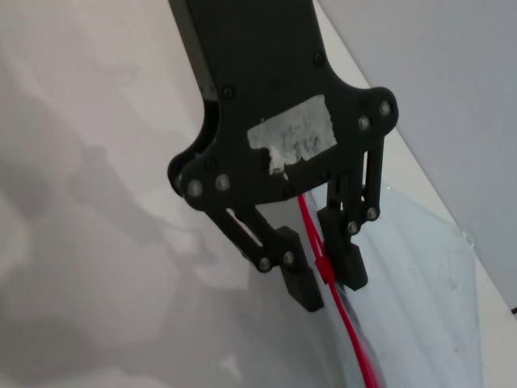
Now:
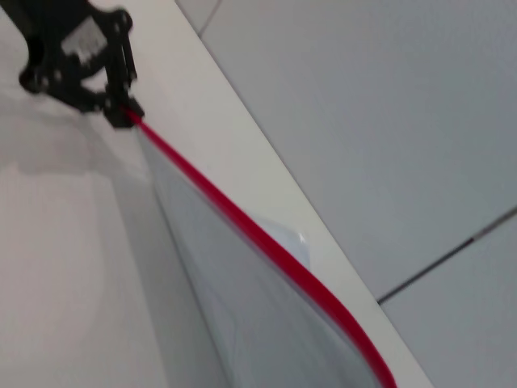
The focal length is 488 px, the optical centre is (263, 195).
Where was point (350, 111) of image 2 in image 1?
[499, 97]
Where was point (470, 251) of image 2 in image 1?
out of view
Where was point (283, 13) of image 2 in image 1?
out of view
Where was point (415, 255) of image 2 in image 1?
out of view
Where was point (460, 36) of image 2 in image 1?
out of view
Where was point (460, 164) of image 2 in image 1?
out of view
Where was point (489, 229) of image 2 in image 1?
out of view
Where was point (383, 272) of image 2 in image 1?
out of view
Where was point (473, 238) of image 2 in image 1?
out of view
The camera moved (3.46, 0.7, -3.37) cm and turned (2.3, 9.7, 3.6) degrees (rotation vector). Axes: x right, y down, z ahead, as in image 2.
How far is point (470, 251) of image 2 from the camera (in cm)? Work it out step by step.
Match in image 1: out of view, so can't triangulate
Estimated depth ≈ 41.1 cm
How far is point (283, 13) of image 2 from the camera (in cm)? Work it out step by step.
Match in image 1: out of view, so can't triangulate
Estimated depth ≈ 51.2 cm
